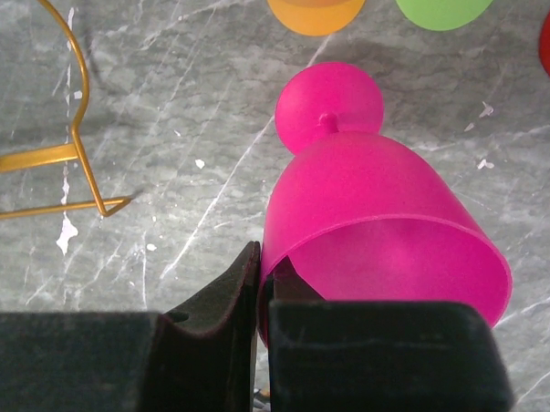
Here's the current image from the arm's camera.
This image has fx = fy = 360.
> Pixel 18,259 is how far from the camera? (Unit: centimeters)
35.1 cm
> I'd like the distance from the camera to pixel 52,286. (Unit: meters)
0.358 m
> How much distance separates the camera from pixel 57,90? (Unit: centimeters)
29.3 cm
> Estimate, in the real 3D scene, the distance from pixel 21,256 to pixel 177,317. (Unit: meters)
0.359 m
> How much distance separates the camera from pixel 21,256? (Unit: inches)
13.8 in
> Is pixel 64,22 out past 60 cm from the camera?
no
